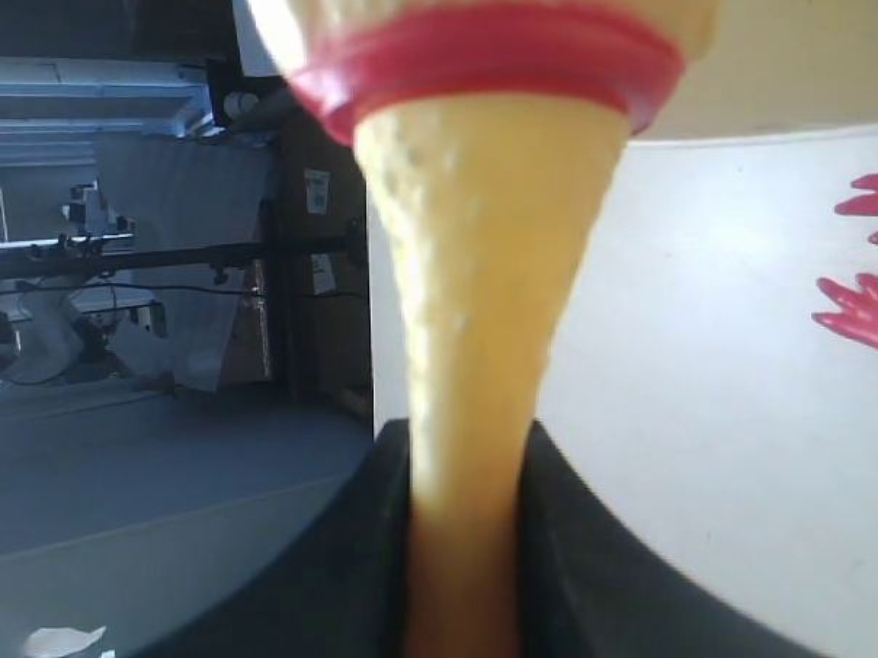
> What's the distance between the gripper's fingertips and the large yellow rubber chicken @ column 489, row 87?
approx. 2.6 inches
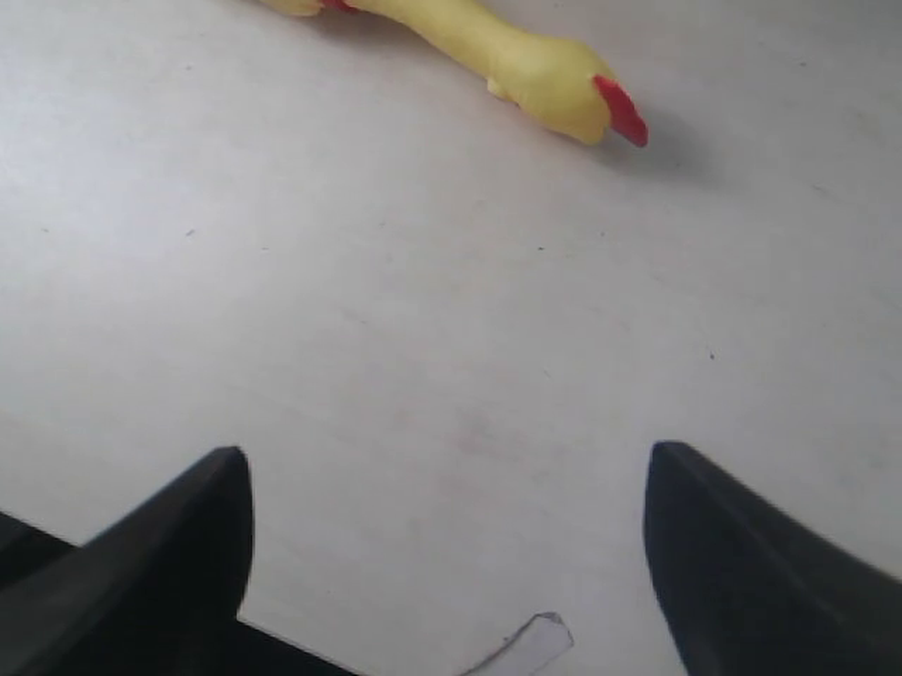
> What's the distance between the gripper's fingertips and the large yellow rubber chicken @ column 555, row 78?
approx. 8.6 inches
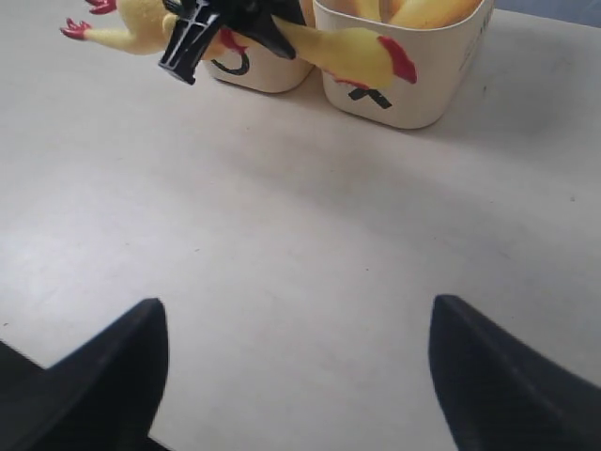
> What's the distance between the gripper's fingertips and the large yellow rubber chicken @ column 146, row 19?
approx. 13.5 inches
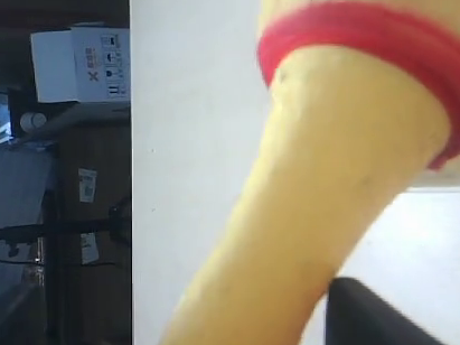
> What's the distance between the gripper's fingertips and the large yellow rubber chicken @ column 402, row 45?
approx. 2.8 inches
